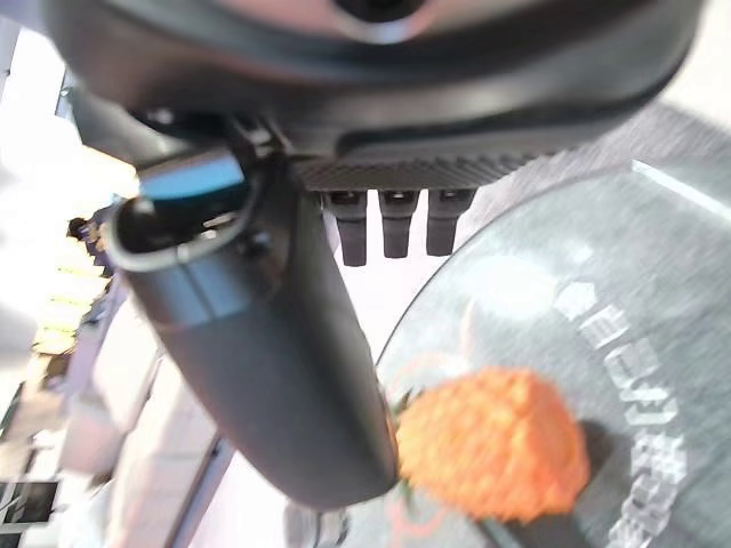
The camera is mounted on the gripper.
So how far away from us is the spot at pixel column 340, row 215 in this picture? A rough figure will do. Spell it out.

five inches

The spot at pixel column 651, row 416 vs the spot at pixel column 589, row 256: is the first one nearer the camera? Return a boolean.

true

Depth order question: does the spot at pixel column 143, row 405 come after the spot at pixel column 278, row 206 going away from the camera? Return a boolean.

true

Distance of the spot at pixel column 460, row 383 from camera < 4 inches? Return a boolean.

false

